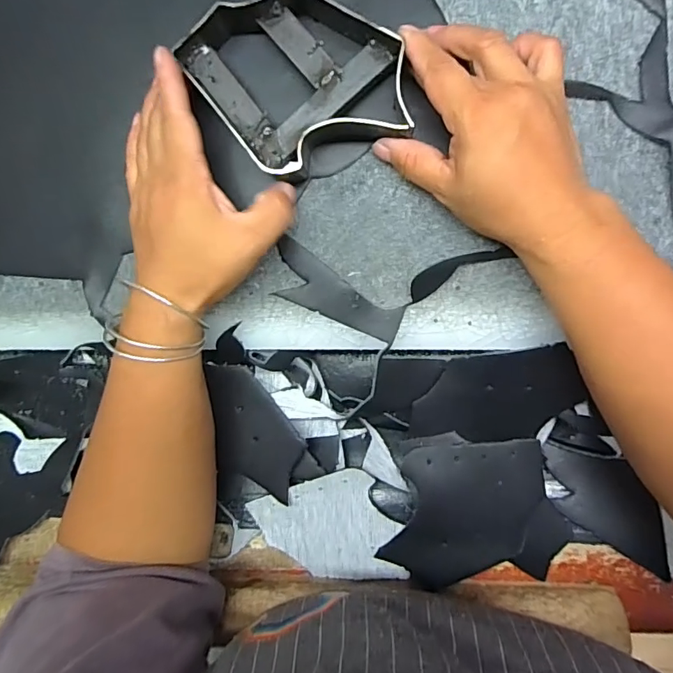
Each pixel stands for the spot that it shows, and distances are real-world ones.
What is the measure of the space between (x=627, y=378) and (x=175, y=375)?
0.884 ft

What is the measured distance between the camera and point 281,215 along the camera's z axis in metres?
0.29

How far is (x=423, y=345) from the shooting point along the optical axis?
1.074 ft

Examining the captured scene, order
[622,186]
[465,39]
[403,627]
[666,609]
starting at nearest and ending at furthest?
[403,627], [465,39], [622,186], [666,609]

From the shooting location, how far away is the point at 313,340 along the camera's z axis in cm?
33.7

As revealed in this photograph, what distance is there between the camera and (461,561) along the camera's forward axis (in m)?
0.35

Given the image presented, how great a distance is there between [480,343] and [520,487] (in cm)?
11.2

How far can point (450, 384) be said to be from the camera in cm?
34.1

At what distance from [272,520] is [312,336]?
5.87 inches

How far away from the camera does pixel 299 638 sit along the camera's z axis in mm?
229

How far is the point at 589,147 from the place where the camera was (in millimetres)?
303

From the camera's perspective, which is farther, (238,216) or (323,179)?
(323,179)

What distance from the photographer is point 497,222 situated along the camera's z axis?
27.1 centimetres

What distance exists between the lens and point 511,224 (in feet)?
0.88

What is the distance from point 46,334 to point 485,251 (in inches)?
13.06

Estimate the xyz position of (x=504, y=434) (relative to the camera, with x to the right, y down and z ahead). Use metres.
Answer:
(0.123, 0.072, 0.345)

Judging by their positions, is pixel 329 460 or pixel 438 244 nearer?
pixel 438 244

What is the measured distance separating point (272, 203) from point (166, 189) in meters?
0.06

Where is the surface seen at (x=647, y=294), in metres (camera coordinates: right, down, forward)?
(0.167, -0.023, 0.252)

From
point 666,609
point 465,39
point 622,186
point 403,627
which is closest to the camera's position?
point 403,627

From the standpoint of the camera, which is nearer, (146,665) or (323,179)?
(146,665)

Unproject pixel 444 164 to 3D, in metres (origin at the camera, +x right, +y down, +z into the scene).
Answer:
(0.065, -0.104, 0.282)
